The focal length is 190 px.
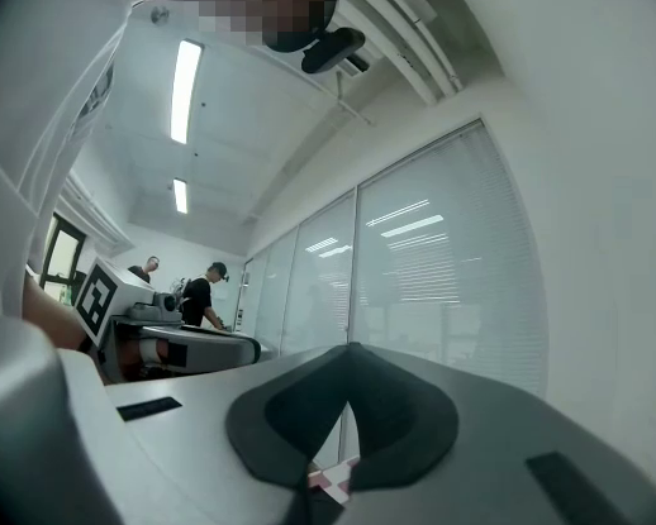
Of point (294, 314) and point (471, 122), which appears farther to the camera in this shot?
point (294, 314)

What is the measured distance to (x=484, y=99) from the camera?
28.42 inches

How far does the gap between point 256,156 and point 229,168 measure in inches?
23.22

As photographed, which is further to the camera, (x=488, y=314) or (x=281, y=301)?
(x=281, y=301)

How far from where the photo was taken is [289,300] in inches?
86.03

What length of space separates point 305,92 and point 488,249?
89.42 inches

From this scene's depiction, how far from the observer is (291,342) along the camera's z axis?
1940 mm

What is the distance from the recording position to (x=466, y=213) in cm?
80.4

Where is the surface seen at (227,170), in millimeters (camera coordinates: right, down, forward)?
(-1701, -1498, 2817)

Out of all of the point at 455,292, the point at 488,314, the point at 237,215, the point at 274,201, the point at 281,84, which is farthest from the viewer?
the point at 237,215

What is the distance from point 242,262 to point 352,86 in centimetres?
405.7

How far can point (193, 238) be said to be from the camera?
12.491 ft

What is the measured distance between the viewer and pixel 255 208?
384.0 centimetres

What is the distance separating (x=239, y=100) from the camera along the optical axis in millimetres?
1729

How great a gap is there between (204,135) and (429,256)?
3.134 m

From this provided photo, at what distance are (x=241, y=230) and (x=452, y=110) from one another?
4.560 m

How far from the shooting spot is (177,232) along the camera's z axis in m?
3.637

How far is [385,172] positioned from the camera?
1.361 m

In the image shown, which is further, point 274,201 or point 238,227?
point 238,227

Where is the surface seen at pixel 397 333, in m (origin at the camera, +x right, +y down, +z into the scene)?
(0.380, 0.404, 1.001)

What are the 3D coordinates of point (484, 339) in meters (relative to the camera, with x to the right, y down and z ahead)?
(0.650, 0.342, 0.630)

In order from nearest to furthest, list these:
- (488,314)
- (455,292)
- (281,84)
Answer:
(488,314) → (455,292) → (281,84)

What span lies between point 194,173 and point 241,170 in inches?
36.71
